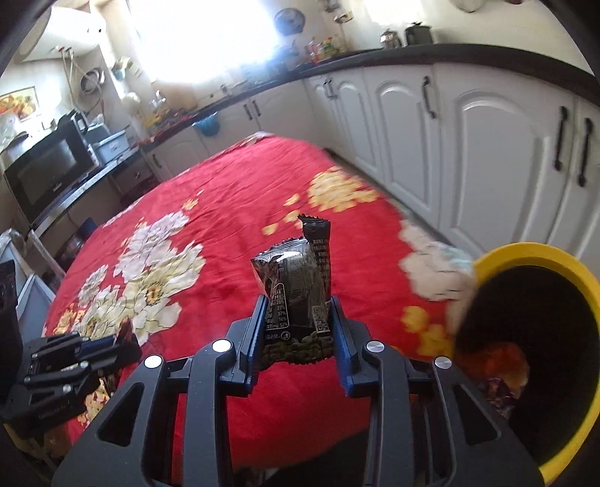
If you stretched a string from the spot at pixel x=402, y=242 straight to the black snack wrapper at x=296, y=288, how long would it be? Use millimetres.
112 millimetres.
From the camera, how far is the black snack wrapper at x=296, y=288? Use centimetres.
10.3 centimetres.
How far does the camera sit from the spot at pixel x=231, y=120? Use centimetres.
137.0 centimetres.
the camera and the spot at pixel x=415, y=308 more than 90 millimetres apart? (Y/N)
Y.
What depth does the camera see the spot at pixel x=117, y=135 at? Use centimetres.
103.4 centimetres.
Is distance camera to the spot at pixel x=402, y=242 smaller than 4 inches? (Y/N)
N.
